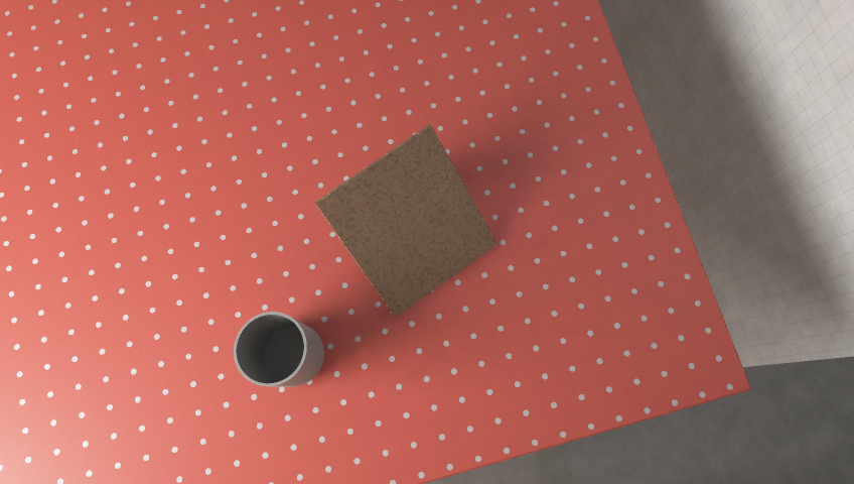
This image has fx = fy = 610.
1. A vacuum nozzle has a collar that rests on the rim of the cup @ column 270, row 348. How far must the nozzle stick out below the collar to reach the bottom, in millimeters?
89
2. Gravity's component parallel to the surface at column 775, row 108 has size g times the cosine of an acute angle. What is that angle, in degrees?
0
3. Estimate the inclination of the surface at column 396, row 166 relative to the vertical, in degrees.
51
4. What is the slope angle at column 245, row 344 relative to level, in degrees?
90
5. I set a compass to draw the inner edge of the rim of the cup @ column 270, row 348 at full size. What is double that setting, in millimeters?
66
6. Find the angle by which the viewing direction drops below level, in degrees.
76
